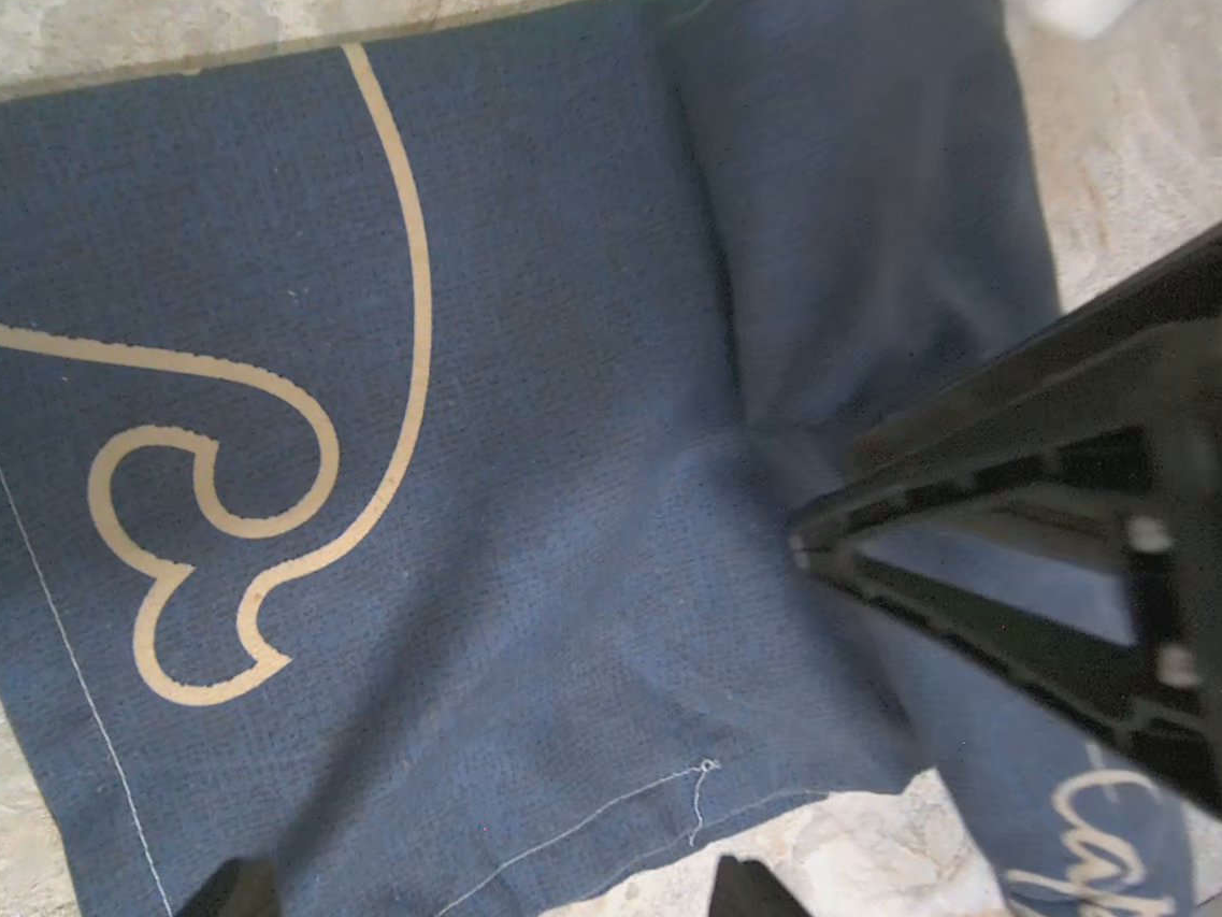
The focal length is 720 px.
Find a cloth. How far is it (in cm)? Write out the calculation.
Pixel: (372, 366)
Edge pixels: (377, 42), (563, 902)
Size in pixels = √((563 − 377)² + (902 − 42)²) = 880 px
Real size ≈ 21.9 cm
Depth = focal length × real size ÷ size in pixels = 720 × 21.9 ÷ 880 = 17.9 cm
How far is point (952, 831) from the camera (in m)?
0.241
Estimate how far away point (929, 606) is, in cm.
15.0
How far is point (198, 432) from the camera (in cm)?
17.1
